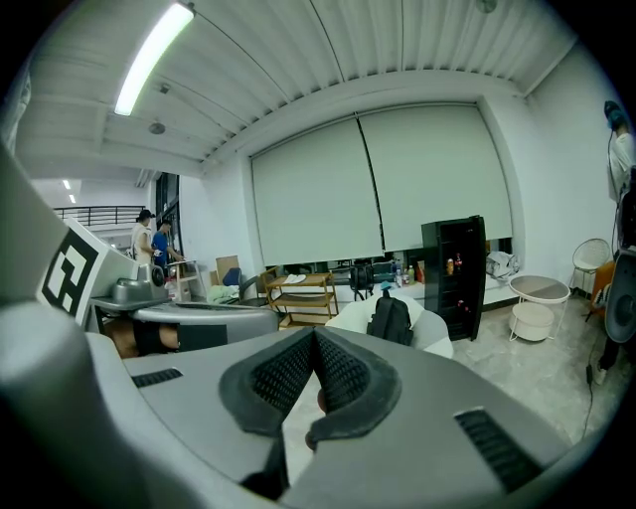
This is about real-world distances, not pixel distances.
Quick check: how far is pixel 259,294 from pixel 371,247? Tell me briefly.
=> Looks like 1.58 meters.
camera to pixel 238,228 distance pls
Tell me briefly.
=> Roughly 2.05 meters.
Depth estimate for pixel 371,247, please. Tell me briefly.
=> Its depth is about 1.62 meters.
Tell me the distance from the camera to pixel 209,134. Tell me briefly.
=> It's about 1.61 meters away.
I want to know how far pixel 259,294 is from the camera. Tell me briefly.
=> I'd estimate 1.97 meters.
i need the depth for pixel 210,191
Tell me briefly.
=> Close to 2.25 meters.
